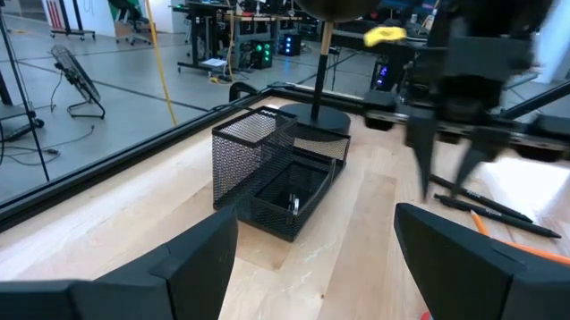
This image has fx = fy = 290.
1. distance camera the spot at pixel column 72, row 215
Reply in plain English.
12.1 inches from the camera.
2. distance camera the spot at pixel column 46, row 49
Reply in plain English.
175.5 inches from the camera.
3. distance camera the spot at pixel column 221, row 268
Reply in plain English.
3.4 inches from the camera.
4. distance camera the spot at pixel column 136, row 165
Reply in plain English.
16.0 inches from the camera.
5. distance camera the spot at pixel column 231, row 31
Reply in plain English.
181.4 inches from the camera.
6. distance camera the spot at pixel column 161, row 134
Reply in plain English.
18.1 inches from the camera.
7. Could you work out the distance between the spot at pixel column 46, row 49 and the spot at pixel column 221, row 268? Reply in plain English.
Somewhere around 234.1 inches.
